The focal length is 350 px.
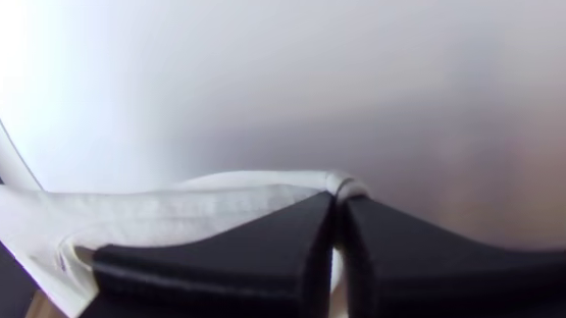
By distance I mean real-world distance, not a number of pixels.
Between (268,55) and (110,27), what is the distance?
293 millimetres

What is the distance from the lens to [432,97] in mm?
402

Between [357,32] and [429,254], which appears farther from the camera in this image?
[357,32]

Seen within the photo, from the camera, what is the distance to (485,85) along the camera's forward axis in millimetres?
367

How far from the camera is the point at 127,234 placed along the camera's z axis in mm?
281

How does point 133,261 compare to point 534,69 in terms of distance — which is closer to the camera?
point 133,261

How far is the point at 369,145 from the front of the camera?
0.475 m

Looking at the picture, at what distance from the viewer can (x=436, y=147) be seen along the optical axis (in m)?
0.443

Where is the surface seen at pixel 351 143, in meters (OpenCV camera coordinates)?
(0.095, -0.022, 0.484)

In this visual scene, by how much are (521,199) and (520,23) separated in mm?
281

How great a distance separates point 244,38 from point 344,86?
5.74 inches

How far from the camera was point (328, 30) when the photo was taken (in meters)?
0.394

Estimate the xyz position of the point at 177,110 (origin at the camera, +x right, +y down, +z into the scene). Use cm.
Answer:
(-17.4, -7.5, 55.7)

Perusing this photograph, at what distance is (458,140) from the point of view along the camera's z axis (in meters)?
0.426

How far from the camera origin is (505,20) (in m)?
0.312

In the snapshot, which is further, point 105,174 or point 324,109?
point 105,174

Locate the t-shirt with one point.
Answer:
[148, 211]

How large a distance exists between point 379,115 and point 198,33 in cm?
27.4
